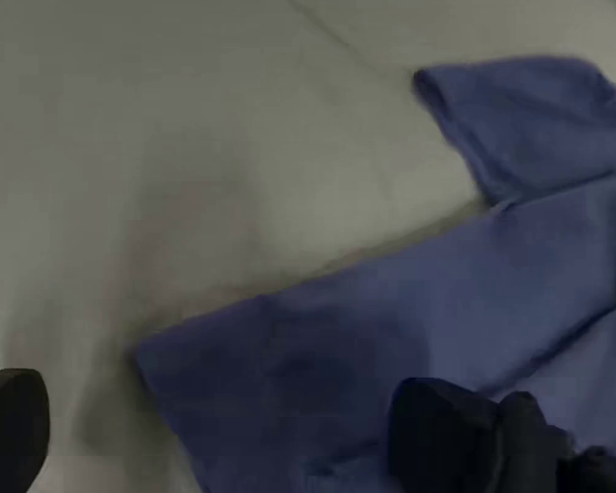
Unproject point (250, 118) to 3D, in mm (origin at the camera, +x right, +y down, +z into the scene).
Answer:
(-24, -55, 143)

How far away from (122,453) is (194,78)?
0.162 metres

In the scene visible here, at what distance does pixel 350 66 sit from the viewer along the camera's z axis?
16.9cm

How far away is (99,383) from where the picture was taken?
0.093 metres

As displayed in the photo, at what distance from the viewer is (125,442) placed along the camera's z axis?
3.53 inches

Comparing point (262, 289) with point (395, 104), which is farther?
point (395, 104)

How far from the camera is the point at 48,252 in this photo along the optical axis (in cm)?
10.4

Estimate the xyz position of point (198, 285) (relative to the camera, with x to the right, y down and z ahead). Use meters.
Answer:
(-0.036, 0.013, 0.112)

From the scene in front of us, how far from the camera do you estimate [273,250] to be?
0.398 ft

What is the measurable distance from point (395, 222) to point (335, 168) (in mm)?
32

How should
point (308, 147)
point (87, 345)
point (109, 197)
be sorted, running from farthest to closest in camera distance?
point (308, 147), point (109, 197), point (87, 345)

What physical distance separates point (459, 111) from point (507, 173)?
3.9 centimetres

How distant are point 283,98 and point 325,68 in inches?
1.35

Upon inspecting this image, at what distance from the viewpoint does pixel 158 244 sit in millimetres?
114

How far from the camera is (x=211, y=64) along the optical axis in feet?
0.506

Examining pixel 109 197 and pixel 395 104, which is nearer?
pixel 109 197

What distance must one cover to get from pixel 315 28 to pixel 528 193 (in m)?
0.148

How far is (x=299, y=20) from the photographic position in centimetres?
18.2

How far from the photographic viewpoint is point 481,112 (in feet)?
0.557

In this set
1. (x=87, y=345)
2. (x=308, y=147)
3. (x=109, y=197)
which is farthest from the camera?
(x=308, y=147)

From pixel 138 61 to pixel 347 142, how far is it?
0.382ft

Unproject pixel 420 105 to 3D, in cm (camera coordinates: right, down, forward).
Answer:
(6.0, -6.9, 16.5)

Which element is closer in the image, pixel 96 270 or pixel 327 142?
pixel 96 270
